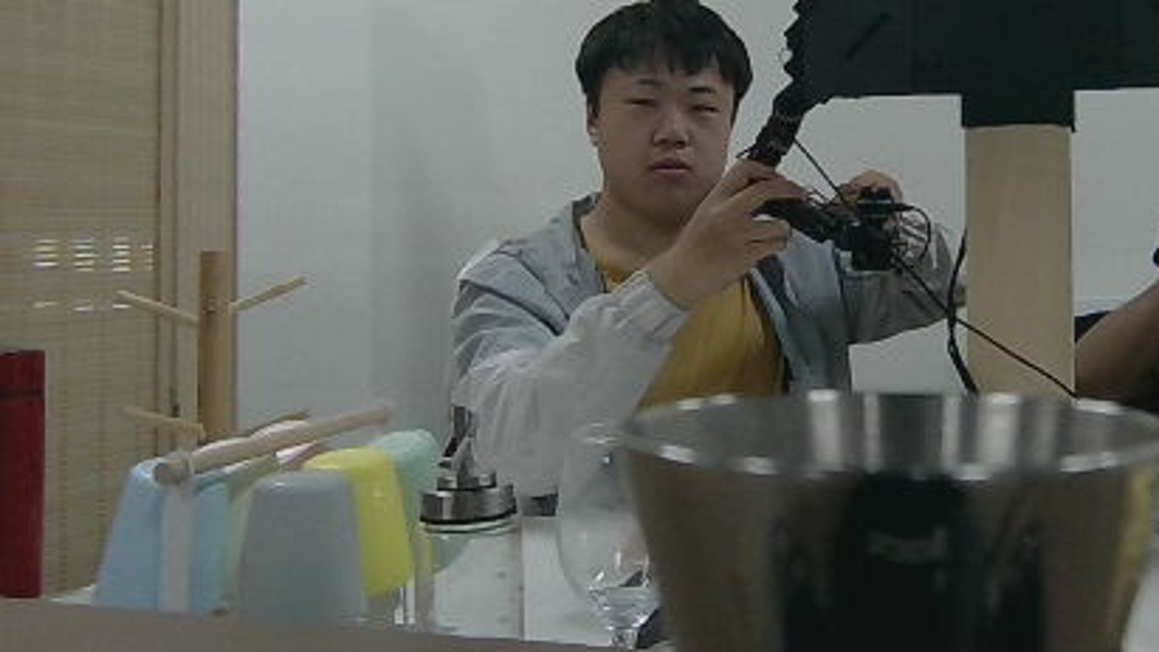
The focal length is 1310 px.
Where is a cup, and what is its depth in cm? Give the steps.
Position in the image: (300, 548)
Opposite edges: (241, 547), (359, 547)
Size in pixels = 359 - 241 = 118 px
Real size ≈ 6.5 cm
Depth = focal length · real size / size in pixels = 1310 · 6.5 / 118 = 72.2 cm
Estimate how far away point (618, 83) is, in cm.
150.3
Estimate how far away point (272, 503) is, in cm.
75.8
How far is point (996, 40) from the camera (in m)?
1.192
